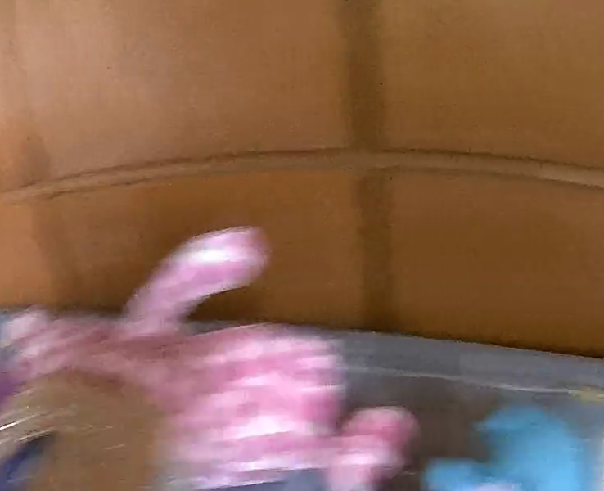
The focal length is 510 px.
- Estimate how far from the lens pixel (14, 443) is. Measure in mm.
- The camera is 217 mm from pixel (14, 443).
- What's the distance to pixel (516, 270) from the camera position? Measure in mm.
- Roughly 427 mm.
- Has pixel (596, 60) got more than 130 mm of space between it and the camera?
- yep
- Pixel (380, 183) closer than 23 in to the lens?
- yep
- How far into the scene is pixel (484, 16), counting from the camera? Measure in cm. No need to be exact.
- 35 cm or so.
